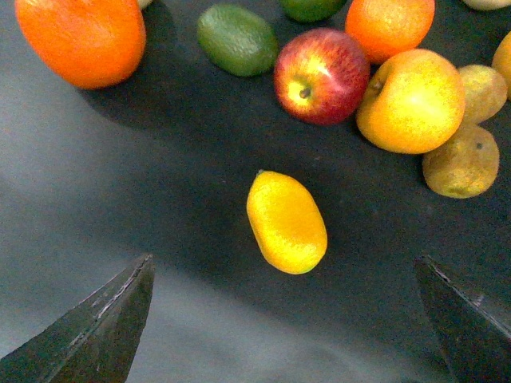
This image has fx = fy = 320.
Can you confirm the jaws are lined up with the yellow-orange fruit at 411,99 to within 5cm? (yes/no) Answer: No.
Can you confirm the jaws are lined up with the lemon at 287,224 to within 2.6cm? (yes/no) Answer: No.
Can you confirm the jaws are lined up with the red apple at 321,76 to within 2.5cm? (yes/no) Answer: No.
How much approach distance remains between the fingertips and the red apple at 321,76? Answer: 17.8cm.
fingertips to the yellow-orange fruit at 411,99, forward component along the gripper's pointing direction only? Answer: 15.8cm.
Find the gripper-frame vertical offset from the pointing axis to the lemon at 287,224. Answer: 5.5cm down.
